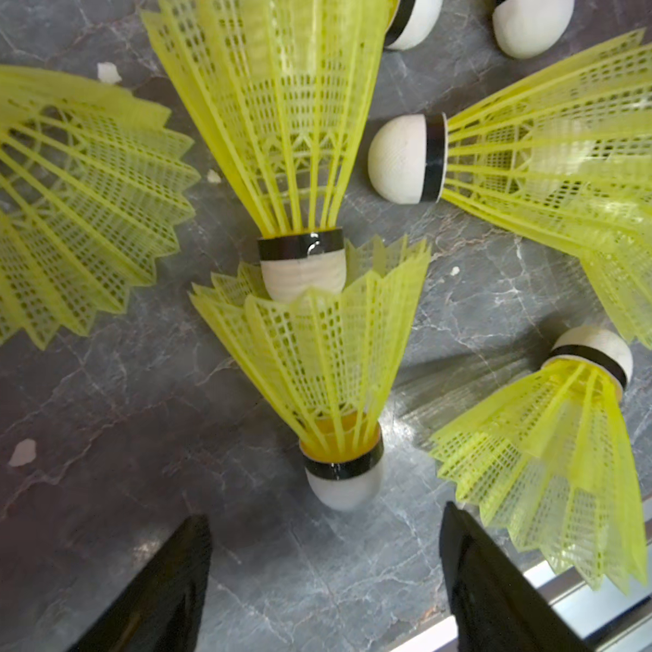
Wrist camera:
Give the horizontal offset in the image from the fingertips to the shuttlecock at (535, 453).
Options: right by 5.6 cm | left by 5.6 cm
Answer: right by 5.6 cm
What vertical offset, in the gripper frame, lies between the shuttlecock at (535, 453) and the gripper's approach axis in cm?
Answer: up by 1.5 cm
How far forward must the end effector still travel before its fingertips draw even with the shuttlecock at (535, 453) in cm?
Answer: 1.0 cm
